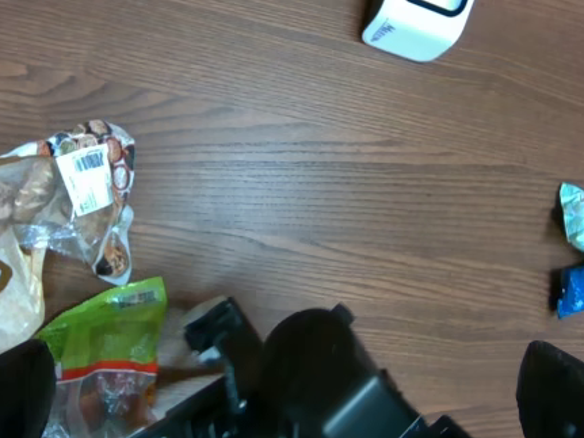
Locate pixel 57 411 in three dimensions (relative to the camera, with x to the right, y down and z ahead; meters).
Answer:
(-0.181, 0.149, 0.335)

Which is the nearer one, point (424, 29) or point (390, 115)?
point (424, 29)

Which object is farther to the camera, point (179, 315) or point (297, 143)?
point (297, 143)

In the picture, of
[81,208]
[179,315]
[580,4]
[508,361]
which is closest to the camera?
[81,208]

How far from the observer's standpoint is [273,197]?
44.3cm

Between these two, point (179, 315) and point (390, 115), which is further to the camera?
point (390, 115)

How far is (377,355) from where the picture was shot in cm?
47.4

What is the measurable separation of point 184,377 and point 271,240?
0.505 ft

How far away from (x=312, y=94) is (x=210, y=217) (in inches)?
6.50

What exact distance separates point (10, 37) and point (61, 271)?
21.2cm

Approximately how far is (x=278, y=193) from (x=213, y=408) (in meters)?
0.218

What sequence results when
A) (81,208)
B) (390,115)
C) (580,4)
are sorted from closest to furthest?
(81,208) → (390,115) → (580,4)

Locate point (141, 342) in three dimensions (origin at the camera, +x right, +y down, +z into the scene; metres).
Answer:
(-0.133, 0.109, 0.386)

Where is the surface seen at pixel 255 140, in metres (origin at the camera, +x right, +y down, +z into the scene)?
(-0.037, -0.079, 0.438)

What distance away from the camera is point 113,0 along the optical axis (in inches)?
15.77

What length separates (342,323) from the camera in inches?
9.60

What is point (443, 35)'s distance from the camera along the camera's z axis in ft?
1.424

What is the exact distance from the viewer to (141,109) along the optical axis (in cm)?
40.7

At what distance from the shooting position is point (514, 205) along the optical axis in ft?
1.728

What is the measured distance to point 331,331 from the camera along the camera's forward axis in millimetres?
242

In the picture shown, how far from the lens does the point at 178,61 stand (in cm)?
41.7

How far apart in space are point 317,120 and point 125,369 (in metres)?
0.299
